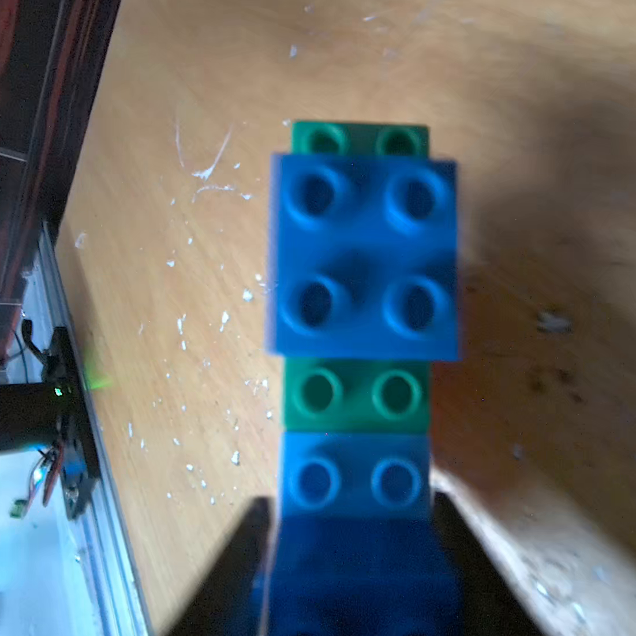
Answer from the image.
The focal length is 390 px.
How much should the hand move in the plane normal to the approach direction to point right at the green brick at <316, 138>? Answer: 0.6 centimeters left, 7.9 centimeters up
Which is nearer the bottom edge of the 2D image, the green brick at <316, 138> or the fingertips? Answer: the fingertips
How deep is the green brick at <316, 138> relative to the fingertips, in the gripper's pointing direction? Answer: 2.8 centimeters
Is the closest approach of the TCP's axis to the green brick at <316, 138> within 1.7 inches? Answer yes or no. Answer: no
